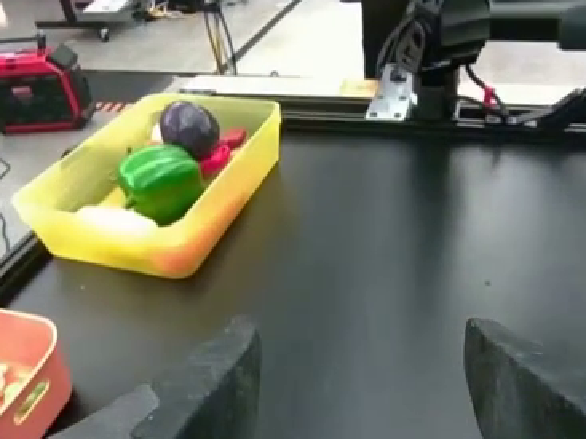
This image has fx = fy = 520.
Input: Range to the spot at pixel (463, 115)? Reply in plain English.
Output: About 25.9 inches.
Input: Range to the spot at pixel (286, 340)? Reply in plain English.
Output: About 16.0 inches.
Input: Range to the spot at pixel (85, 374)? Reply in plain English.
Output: About 15.9 inches.
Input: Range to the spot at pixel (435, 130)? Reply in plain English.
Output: About 25.3 inches.
